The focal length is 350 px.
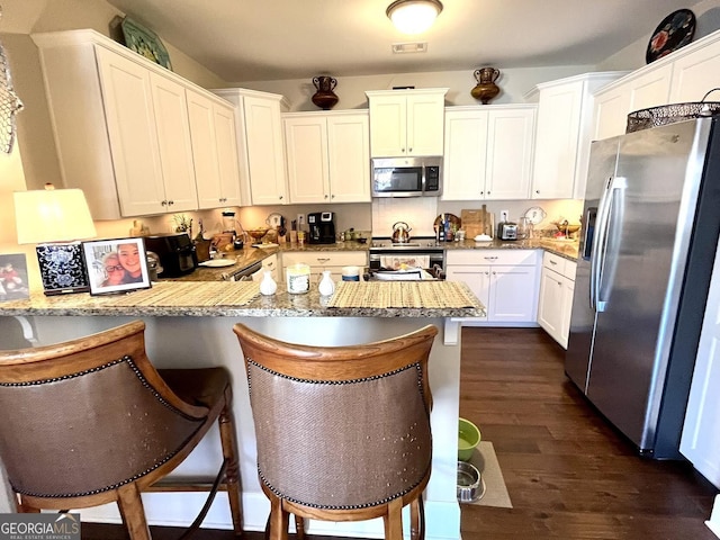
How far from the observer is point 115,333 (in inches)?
33.4

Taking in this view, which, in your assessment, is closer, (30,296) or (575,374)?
(30,296)

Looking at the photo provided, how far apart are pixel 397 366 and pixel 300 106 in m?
3.94

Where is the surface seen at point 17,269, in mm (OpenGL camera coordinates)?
(-1235, 2, -1262)

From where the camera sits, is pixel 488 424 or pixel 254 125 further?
pixel 254 125

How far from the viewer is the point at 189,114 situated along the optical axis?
2.65 metres

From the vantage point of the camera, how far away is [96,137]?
6.17ft

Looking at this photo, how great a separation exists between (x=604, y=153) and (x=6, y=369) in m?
2.82

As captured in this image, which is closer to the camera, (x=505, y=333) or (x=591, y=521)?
(x=591, y=521)

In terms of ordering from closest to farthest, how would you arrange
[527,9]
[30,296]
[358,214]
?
[30,296], [527,9], [358,214]

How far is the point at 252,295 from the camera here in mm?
1251

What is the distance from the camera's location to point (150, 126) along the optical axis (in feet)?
7.25

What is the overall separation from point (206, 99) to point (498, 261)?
3.08m

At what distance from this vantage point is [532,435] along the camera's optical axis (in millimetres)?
2104

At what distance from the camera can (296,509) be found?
2.91 ft

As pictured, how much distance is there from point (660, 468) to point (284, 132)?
401cm

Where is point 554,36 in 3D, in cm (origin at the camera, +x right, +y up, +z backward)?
(163, 196, -295)

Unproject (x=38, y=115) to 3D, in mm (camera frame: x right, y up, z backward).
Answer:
(-1655, 797, -1804)

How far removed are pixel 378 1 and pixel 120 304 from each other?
2.38 metres

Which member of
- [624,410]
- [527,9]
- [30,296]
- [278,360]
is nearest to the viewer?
[278,360]

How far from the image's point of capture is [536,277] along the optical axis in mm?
3588

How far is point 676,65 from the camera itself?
2.27m

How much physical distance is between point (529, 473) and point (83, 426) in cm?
196
